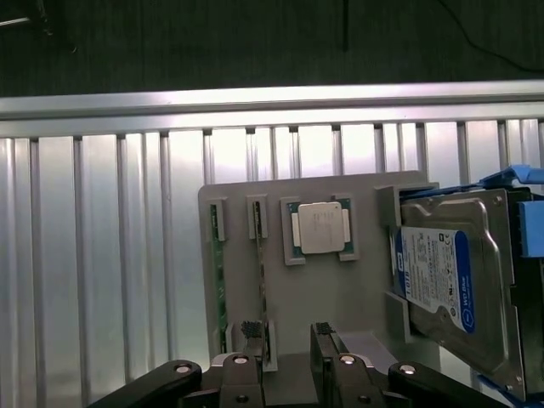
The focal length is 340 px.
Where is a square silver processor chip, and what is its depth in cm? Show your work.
Location: (320, 218)
Edges: (319, 203), (323, 252)
Span in pixels = sqrt((323 - 319)^2 + (252 - 203)^2) = 49 px
Real span: about 4.2 cm
Depth = focal length * real span / span in pixels = 340 * 4.2 / 49 = 29.1 cm
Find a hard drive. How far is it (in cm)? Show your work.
Location: (465, 278)
Edges: (466, 192), (470, 365)
Span in pixels = sqrt((470 - 466)^2 + (365 - 192)^2) = 173 px
Real span: about 9.9 cm
Depth = focal length * real span / span in pixels = 340 * 9.9 / 173 = 19.5 cm
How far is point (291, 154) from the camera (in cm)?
31.2
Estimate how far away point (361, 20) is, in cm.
119.2
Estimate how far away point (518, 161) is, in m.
0.32
